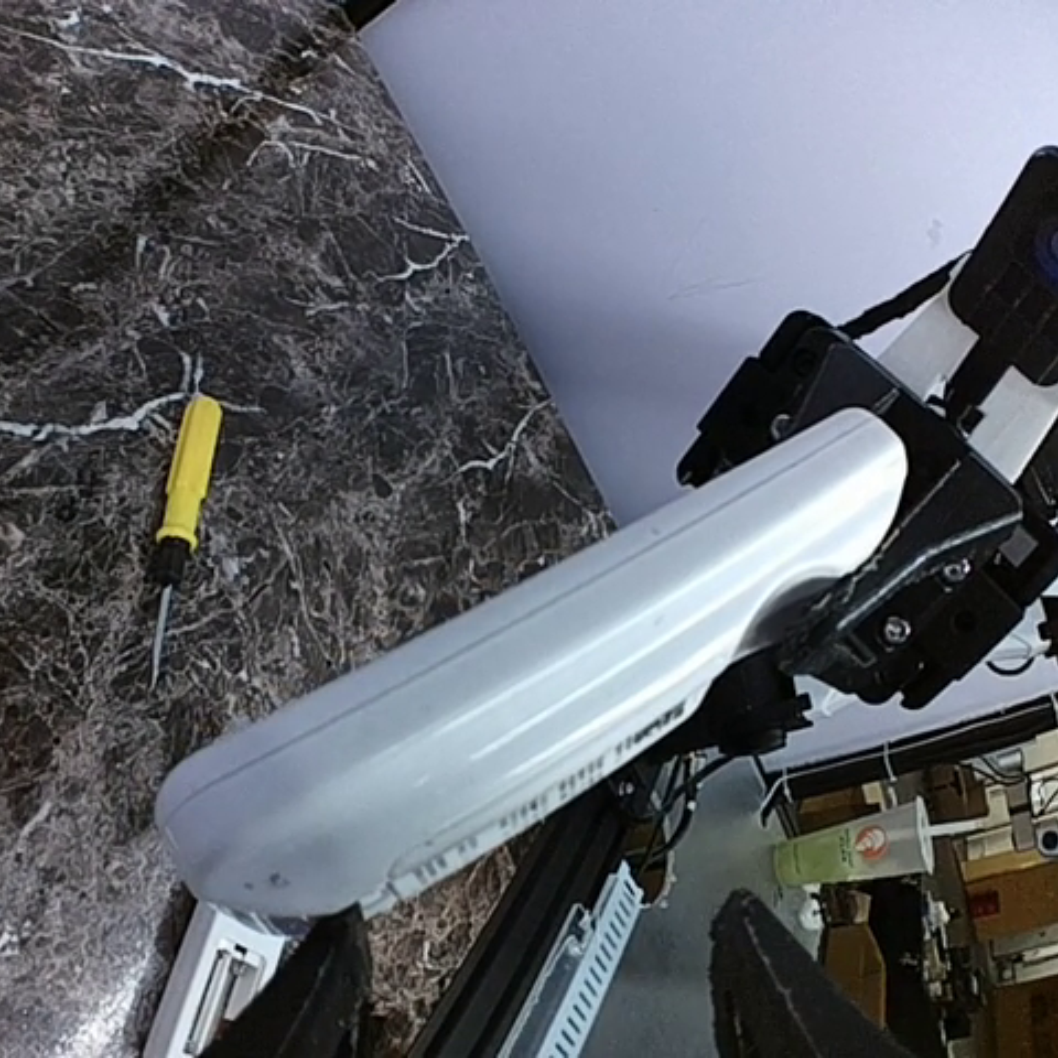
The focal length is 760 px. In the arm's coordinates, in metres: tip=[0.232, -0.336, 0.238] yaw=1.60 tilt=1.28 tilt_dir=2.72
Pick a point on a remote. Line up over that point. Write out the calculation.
Remote: at (527, 686)
Spot straight below the gripper: (13, 911)
Error right in the picture ≈ -0.020 m, after correcting for the viewing angle (in raw pixels, the point is right of the landing spot)
Error up in the picture ≈ 0.027 m
Picture right, in the arm's axes = (cos(yaw), sin(yaw)) = (cos(1.60), sin(1.60)) = (-0.029, 1.000)
Picture up, in the arm's axes = (-sin(yaw), cos(yaw)) = (-1.000, -0.029)
Move = error right × picture right + error up × picture up = -0.020 × (-0.029, 1.000) + 0.027 × (-1.000, -0.029) = (-0.026, -0.021) m
Goal = tip + move = (0.232, -0.336) + (-0.026, -0.021) = (0.206, -0.357) m
Length of the move = √((-0.026)² + (-0.021)²) = 0.033 m
Lined up already (within 0.02 m)? 0.033 ≥ 0.02, so no
